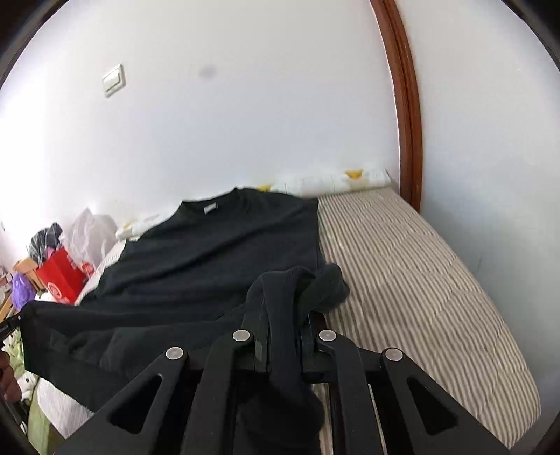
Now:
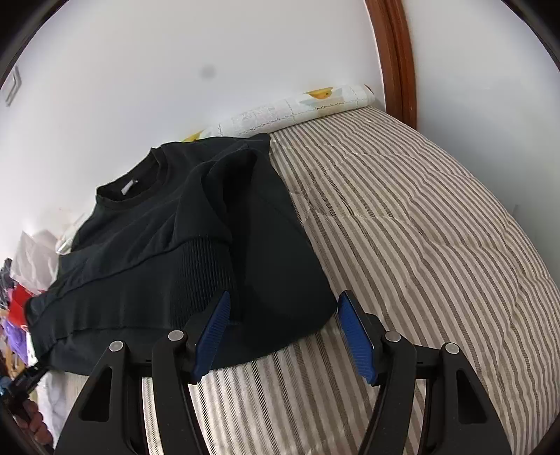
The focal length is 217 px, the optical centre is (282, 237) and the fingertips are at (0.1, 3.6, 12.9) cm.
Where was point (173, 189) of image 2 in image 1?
[250, 218]
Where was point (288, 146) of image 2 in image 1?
[328, 208]
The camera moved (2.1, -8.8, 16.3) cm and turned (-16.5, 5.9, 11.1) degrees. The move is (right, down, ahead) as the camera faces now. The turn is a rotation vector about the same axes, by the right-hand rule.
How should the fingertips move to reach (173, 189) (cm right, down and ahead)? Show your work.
Match in image 1: (250, 218)
Lens distortion: too large to triangulate
Depth ≈ 30.1 cm
Right of the camera ≈ -17.0 cm
Down from the camera ≈ -7.5 cm
Offset = (right, down, depth) - fingertips = (-17.0, -7.5, 30.1) - (0.1, 3.6, 12.9) = (-17.1, -11.1, 17.2) cm
Between the fingers? no
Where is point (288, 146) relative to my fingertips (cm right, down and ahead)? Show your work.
Match in image 1: (328, 208)
Lens distortion: too large to triangulate
Depth ≈ 30.6 cm
Right of the camera ≈ 0.9 cm
Down from the camera ≈ -13.8 cm
Offset = (right, down, depth) - fingertips = (0.9, -13.8, 30.6) - (0.1, 3.6, 12.9) = (0.8, -17.4, 17.7) cm
Between the fingers? no
